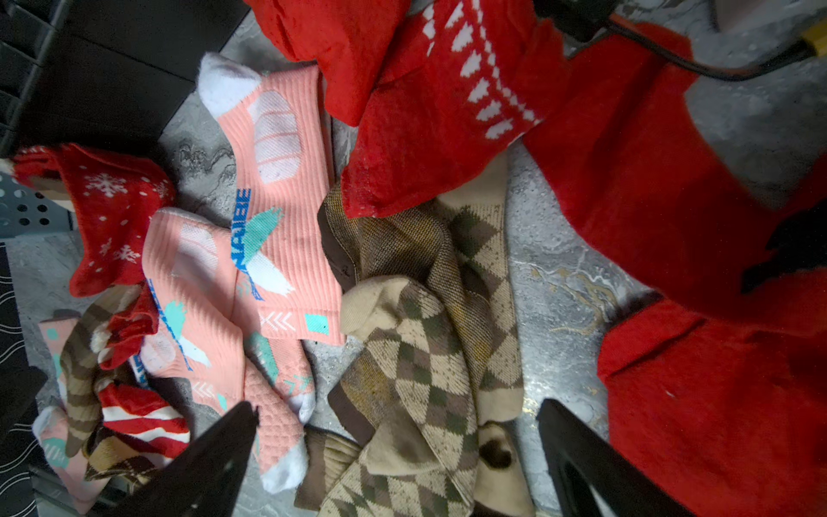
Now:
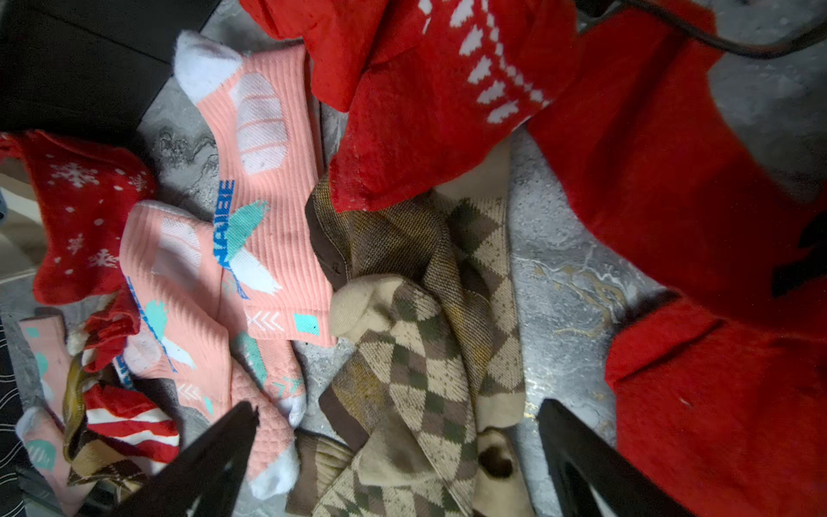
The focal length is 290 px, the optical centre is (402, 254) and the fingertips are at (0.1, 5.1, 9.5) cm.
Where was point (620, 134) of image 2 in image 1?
[607, 147]
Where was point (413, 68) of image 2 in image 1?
[418, 87]
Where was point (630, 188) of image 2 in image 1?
[617, 197]
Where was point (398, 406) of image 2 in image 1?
[403, 400]
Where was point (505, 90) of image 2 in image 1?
[501, 109]
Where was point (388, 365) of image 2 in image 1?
[394, 362]
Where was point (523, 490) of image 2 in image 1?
[522, 481]
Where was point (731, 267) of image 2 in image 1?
[705, 268]
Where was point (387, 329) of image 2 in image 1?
[394, 327]
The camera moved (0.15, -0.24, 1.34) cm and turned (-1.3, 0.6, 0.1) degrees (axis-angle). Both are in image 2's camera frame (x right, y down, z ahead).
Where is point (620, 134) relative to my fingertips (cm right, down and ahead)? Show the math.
In image 1: (607, 147)
Lens distortion: small
Corrected for the turn = (607, 147) rotated by (1.3, -0.6, -0.1) degrees = (604, 140)
Parallax in x = 604 − 620 = -16 px
Pixels from centre = 604 − 402 = 202 px
Depth = (focal length × move right − pixels from centre × move ahead) ÷ parallax = (290 × 0.15 − 202 × 1.34) ÷ (-16) = (43.5 − 270.68) ÷ (-16) = -227.18 ÷ (-16) = 14.2 cm
Right of the camera ≈ 10.7 cm
Down from the camera ≈ -5.5 cm
Offset = (right, down, depth) − fingertips = (10.7, -5.5, 14.2) − (0.1, 5.1, 9.5) = (10.6, -10.6, 4.7) cm
Between the fingers? no
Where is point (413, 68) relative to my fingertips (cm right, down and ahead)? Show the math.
In image 1: (418, 87)
Lens distortion: small
Corrected for the turn = (418, 87) rotated by (1.3, -0.6, -0.1) degrees = (415, 78)
Parallax in y = 78 − 68 = 10 px
Pixels from centre = 78 − 254 = -176 px
Depth = (focal length × move down − pixels from centre × move ahead) ÷ parallax = (290 × (-0.24) − (-176) × 1.34) ÷ 10 = (-69.6 − (-235.84)) ÷ 10 = 166.24 ÷ 10 = 16.6 cm
Right of the camera ≈ 0.7 cm
Down from the camera ≈ -10.0 cm
Offset = (right, down, depth) − fingertips = (0.7, -10.0, 16.6) − (0.1, 5.1, 9.5) = (0.6, -15.1, 7.1) cm
Between the fingers? no
